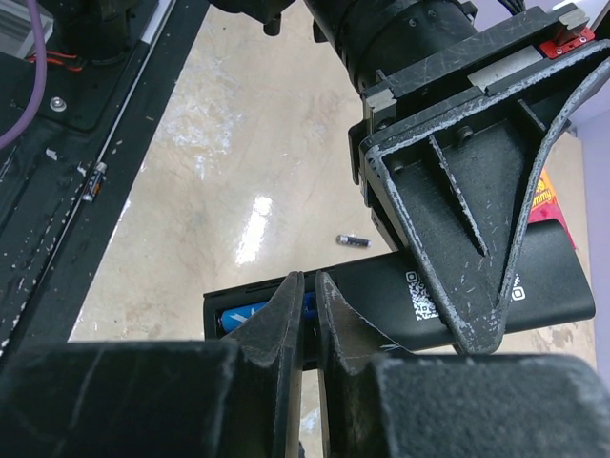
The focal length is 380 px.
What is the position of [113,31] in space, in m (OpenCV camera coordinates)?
(-0.190, -0.194, 0.354)

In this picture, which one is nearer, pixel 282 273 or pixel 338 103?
pixel 282 273

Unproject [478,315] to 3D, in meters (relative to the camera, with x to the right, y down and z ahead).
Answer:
(0.057, 0.028, 0.129)

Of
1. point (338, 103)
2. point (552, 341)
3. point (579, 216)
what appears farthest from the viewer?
point (579, 216)

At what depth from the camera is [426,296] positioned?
0.140 metres

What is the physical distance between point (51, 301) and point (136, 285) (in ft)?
0.227

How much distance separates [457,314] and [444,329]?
10 mm

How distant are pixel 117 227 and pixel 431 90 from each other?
325 mm

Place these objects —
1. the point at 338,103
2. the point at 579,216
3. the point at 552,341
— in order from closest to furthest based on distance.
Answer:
the point at 338,103 < the point at 552,341 < the point at 579,216

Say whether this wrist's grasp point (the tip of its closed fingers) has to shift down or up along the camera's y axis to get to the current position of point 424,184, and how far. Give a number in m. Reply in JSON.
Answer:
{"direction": "up", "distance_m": 0.037}

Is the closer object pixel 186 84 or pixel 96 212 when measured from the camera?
pixel 96 212

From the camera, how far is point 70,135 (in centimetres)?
36.0

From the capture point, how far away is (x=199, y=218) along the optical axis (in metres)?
0.394

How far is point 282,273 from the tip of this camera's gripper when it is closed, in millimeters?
267

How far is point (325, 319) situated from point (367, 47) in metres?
0.127

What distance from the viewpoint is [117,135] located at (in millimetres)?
391

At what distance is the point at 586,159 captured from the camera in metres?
0.702

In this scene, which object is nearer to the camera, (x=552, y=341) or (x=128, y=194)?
(x=128, y=194)

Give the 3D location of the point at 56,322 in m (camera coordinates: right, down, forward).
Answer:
(-0.223, 0.076, 0.323)

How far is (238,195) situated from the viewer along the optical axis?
417mm

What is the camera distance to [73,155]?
35.8cm

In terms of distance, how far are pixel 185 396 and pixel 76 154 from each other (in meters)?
0.403

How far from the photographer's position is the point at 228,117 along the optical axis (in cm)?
43.7

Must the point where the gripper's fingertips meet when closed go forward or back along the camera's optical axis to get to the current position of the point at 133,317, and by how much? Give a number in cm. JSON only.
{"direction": "forward", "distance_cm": 19.6}

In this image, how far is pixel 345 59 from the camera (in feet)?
0.598

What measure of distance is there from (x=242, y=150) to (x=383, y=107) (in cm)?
32.8

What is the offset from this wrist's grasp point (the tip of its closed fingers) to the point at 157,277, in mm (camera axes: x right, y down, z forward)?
(-149, 23, 213)
